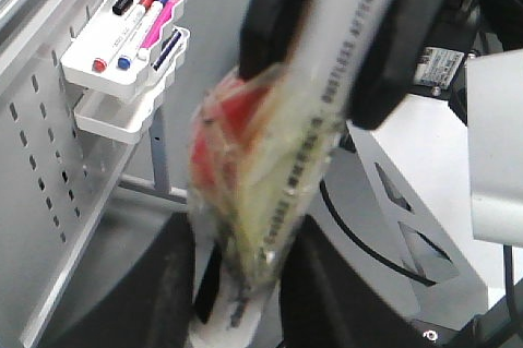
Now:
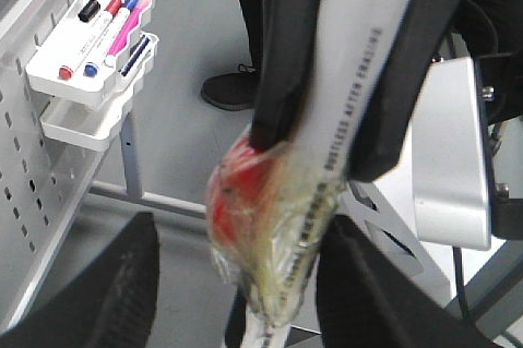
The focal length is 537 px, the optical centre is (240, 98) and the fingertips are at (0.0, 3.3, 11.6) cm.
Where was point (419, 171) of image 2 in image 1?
[477, 167]
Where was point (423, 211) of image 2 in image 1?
[480, 207]
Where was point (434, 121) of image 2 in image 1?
[491, 114]
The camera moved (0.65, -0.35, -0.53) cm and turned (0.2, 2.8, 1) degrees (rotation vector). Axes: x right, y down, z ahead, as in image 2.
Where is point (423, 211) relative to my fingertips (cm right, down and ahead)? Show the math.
In image 1: (480, 207)
Lens distortion: small
With the camera's turn undone = (480, 207) rotated by (-0.2, -2.8, -1) degrees = (451, 203)
Disparity in x = 451 - 423 = 28 px
Pixels from centre = 451 - 240 = 211 px
Depth = (focal length * move right - pixels from centre * move ahead) / disparity = (537 * 0.65 - 211 * (-0.53)) / 28 = (349.05 - (-111.83)) / 28 = 460.88 / 28 = 16.5 cm
Right of the camera = (x - centre x) * depth / focal length = (423 - 240) * 16.5 / 537 = 5.6 cm
Down from the camera = (y - centre y) * depth / focal length = (211 - 98) * 16.5 / 537 = 3.5 cm
From the fingertips = (right, down, depth) - fingertips = (5.6, 3.5, 16.5) - (0.0, 3.3, 11.6) = (5.6, 0.2, 4.9) cm
If I closed now, would that point be between the fingertips? no
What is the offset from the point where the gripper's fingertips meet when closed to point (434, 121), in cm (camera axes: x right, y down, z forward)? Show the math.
In image 1: (491, 114)
Lens distortion: small
With the camera's turn undone = (491, 114) rotated by (-0.2, -2.8, -1) degrees = (460, 111)
Disparity in x = 460 - 434 = 26 px
Pixels from centre = 460 - 240 = 220 px
Depth = (focal length * move right - pixels from centre * move ahead) / disparity = (537 * 0.65 - 220 * (-0.53)) / 26 = (349.05 - (-116.6)) / 26 = 465.65 / 26 = 17.9 cm
Right of the camera = (x - centre x) * depth / focal length = (434 - 240) * 17.9 / 537 = 6.5 cm
Down from the camera = (y - centre y) * depth / focal length = (121 - 98) * 17.9 / 537 = 0.8 cm
From the fingertips = (right, down, depth) - fingertips = (6.5, 0.8, 17.9) - (0.0, 3.3, 11.6) = (6.5, -2.5, 6.3) cm
If I closed now, would that point be between the fingertips? no
